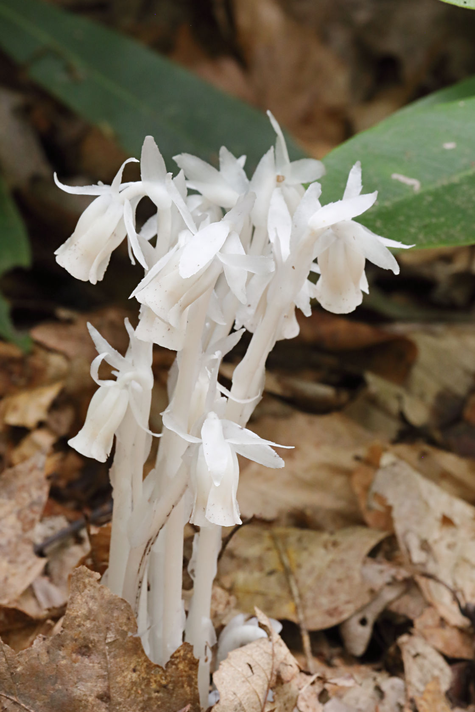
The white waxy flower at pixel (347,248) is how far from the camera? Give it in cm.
24.6 cm

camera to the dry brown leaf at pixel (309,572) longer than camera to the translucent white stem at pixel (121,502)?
yes

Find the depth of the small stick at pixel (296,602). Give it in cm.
31.8 cm

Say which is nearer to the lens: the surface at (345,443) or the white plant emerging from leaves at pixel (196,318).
the white plant emerging from leaves at pixel (196,318)

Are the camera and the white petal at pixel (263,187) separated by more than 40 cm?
no

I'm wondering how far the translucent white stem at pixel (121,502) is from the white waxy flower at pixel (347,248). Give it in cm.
8.5 cm

